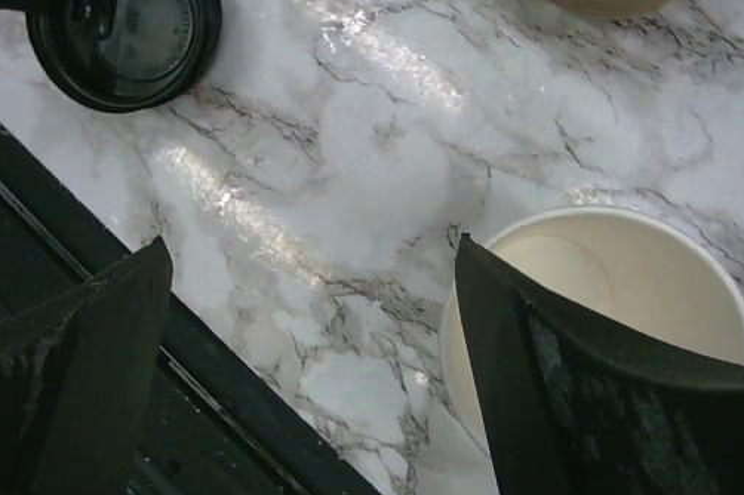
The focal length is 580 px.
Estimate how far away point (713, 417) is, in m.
0.05
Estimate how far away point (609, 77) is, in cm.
27.5
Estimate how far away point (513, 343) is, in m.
0.10
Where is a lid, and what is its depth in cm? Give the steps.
Location: (125, 36)
Edges: (47, 4), (218, 32)
Size in pixels = √((218 − 47)² + (32 − 4)²) = 173 px
Physical size ≈ 8.9 cm
Distance from the camera = focal length × physical size ÷ size in pixels = 580 × 8.9 ÷ 173 = 29.8 cm
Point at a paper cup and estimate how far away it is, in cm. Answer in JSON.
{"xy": [701, 303], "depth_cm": 17.1}
